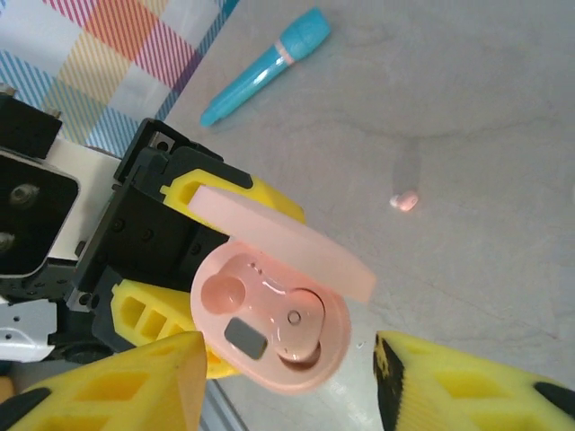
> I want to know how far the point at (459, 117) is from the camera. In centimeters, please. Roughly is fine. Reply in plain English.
The z-distance from the camera to the point at (459, 117) is 36 centimeters.
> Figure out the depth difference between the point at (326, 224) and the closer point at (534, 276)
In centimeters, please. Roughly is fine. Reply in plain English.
Taking the point at (534, 276) as the reference, the point at (326, 224) is farther away by 12 centimeters.
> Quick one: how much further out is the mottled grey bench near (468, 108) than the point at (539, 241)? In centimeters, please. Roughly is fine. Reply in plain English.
The depth gap between the point at (539, 241) and the farther mottled grey bench near (468, 108) is 6 centimeters.
